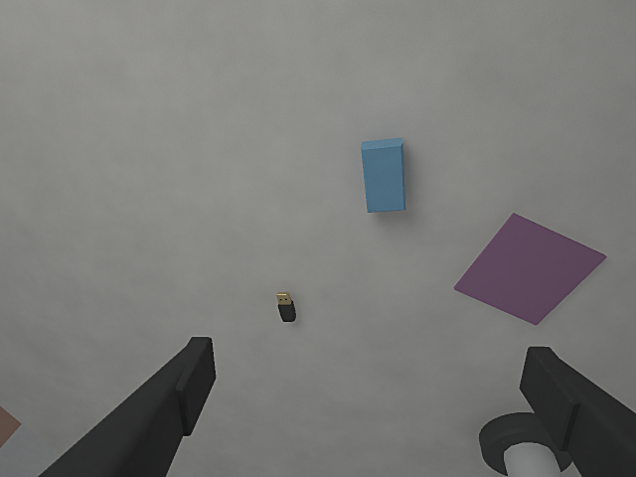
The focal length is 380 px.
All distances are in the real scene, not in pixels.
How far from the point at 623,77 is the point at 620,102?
1.6cm

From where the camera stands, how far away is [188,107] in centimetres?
28.9

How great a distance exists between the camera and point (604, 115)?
24.9 centimetres

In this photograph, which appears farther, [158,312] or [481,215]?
[158,312]

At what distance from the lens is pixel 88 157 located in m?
0.324

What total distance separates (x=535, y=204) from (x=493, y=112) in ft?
0.257

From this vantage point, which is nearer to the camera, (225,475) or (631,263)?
(631,263)

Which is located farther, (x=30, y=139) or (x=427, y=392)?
(x=427, y=392)

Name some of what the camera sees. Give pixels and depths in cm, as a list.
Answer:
- USB stick [286,307]: 36.1 cm
- block [384,175]: 27.4 cm
- tile [528,269]: 31.0 cm

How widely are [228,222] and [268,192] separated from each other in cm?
5.0

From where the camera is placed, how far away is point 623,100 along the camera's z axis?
24.3 centimetres

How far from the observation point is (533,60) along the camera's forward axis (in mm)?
239

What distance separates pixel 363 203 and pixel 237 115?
0.118m

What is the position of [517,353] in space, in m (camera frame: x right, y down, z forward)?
(0.187, 0.108, 0.359)

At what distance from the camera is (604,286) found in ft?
1.018

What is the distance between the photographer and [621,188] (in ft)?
0.885

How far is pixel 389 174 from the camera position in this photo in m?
0.273

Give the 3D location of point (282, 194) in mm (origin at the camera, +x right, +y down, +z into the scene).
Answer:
(-29, -36, 313)
